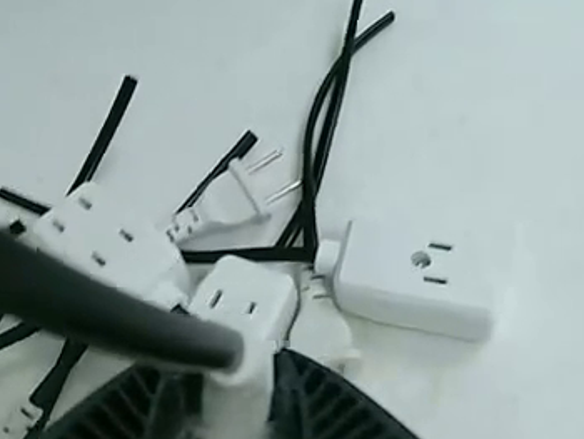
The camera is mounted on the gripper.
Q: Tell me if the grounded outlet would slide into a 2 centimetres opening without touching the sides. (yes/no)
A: No.
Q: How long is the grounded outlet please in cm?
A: Measured end to end, the grounded outlet is approximately 5.7 centimetres.
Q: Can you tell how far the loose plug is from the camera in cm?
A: The loose plug sits 27.3 centimetres from the camera.
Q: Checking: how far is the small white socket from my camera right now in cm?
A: From where the picture was taken, the small white socket is about 23.9 centimetres away.
